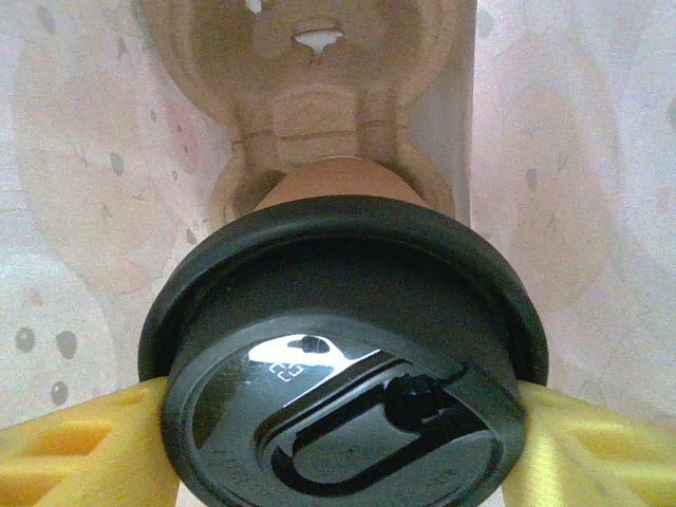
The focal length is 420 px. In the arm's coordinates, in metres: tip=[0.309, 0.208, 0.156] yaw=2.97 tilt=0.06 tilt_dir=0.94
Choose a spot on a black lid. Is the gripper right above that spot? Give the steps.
Black lid: pixel (349, 359)
Spot straight below the gripper: (341, 401)
Gap right in the image ≈ 0.001 m
Gap up in the image ≈ 0.028 m
Image right, in the arm's axes = (cos(yaw), sin(yaw)) = (cos(2.97), sin(2.97)) = (-0.985, 0.171)
Image up, in the arm's axes = (-sin(yaw), cos(yaw)) = (-0.171, -0.985)
Move = gap right * image right + gap up * image up = 0.001 * (-0.985, 0.171) + 0.028 * (-0.171, -0.985) = (-0.006, -0.027) m
New position = tip + move = (0.309, 0.208) + (-0.006, -0.027) = (0.303, 0.181) m
Distance to move = sqrt((-0.006)^2 + (-0.027)^2) = 0.028 m
Lined up (within 0.02 m)? 0.028 >= 0.02, so no
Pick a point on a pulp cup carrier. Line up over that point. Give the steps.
Pulp cup carrier: pixel (306, 95)
Spot straight below the gripper: (341, 401)
Gap right in the image ≈ -0.017 m
Gap up in the image ≈ 0.050 m
Image right, in the arm's axes = (cos(yaw), sin(yaw)) = (cos(2.97), sin(2.97)) = (-0.985, 0.171)
Image up, in the arm's axes = (-sin(yaw), cos(yaw)) = (-0.171, -0.985)
Move = gap right * image right + gap up * image up = -0.017 * (-0.985, 0.171) + 0.050 * (-0.171, -0.985) = (0.008, -0.052) m
New position = tip + move = (0.309, 0.208) + (0.008, -0.052) = (0.317, 0.156) m
Distance to move = sqrt(0.008^2 + (-0.052)^2) = 0.053 m
Lined up before the move (within 0.02 m)? 0.053 >= 0.02, so no
